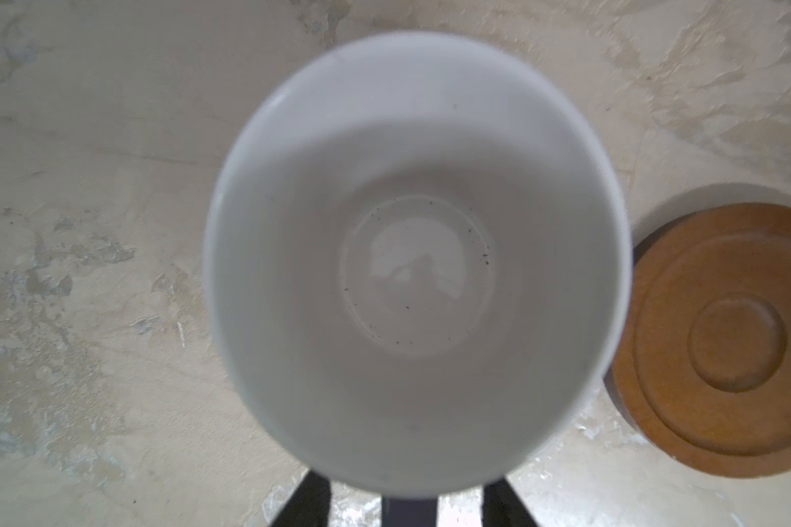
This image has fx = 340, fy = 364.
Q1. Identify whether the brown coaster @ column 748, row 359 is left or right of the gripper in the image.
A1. right

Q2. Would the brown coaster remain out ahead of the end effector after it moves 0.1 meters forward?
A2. nope

